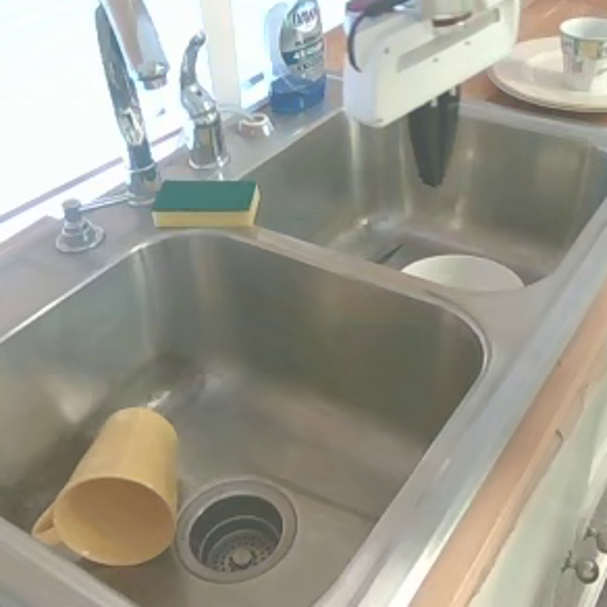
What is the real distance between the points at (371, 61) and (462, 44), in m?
0.11
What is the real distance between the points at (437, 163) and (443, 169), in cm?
1.5
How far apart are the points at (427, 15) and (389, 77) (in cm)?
5.8
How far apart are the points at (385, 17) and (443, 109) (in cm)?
12.3
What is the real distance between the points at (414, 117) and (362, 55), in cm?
11.4
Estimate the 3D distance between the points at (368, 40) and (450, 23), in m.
0.08
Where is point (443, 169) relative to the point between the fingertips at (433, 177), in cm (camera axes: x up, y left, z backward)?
0.7, -0.9, 1.1
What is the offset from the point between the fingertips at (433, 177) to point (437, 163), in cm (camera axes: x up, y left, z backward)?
1.2, -0.2, 2.3
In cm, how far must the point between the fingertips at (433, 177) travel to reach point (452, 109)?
7.2
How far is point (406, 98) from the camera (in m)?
0.68
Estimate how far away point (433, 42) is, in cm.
68.3
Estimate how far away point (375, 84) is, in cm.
64.5
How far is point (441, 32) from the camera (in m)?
0.69
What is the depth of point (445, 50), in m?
0.70
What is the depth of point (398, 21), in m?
0.65
